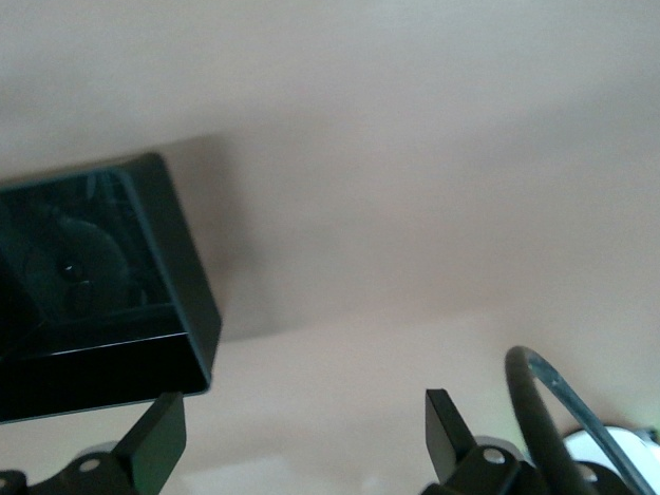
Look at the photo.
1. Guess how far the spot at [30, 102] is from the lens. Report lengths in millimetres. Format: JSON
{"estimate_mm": 376}
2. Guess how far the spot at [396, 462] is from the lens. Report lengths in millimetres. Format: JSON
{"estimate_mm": 597}
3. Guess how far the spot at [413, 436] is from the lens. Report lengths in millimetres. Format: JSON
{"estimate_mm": 573}
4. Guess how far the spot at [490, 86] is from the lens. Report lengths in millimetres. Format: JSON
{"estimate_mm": 376}
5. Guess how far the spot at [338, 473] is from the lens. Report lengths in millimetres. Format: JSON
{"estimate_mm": 606}
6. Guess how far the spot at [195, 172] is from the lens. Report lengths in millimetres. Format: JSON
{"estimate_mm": 408}
